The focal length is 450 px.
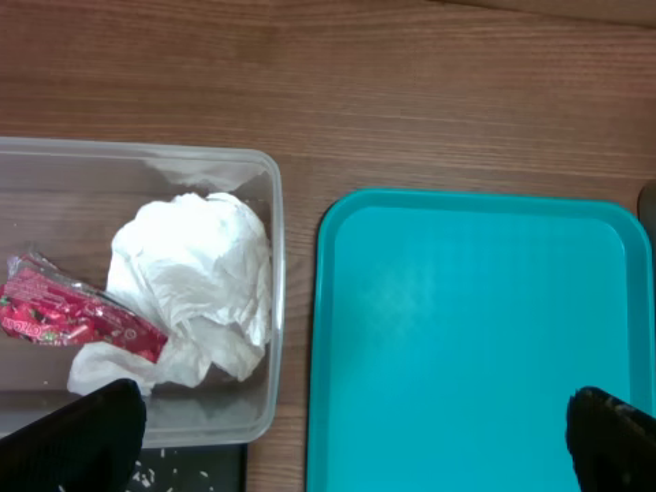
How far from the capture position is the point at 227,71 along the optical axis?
402 mm

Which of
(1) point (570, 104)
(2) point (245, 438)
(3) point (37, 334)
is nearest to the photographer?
(2) point (245, 438)

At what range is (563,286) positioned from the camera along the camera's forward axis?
39.3cm

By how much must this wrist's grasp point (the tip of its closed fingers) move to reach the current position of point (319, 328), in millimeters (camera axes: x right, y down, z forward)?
(-12, 34, 274)

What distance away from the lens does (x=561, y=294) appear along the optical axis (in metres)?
0.39

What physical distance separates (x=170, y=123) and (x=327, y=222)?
162mm

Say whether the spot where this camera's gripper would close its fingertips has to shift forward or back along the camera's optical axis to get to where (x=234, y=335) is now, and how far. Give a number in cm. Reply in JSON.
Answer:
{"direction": "forward", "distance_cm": 26.4}

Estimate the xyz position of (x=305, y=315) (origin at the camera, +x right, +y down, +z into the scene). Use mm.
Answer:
(-19, 59, 381)

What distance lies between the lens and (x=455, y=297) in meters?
0.39

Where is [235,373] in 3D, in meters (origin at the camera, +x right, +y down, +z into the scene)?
(-0.073, 0.102, 0.360)

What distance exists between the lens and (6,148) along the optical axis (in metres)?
0.29

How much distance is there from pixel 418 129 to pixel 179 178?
0.21m

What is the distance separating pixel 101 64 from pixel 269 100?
146 millimetres

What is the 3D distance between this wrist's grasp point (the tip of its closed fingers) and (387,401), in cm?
29.6

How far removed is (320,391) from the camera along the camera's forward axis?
14.36 inches

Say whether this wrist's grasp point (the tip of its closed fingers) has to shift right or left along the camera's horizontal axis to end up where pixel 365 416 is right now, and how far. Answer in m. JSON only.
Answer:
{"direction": "right", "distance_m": 0.026}

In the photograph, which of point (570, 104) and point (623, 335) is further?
point (570, 104)

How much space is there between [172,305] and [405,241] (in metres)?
0.20

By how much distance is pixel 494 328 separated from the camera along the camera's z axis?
0.39 meters

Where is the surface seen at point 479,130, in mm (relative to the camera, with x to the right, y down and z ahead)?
(144, -110, 413)

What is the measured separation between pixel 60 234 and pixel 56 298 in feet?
0.20

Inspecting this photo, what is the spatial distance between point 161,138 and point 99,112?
57 mm

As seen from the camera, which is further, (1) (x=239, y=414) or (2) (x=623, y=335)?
(2) (x=623, y=335)

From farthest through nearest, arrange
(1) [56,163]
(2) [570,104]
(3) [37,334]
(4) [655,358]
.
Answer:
(2) [570,104]
(4) [655,358]
(3) [37,334]
(1) [56,163]

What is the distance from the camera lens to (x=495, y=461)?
1.208 ft

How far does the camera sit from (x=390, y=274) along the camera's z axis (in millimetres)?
386

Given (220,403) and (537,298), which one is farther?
(537,298)
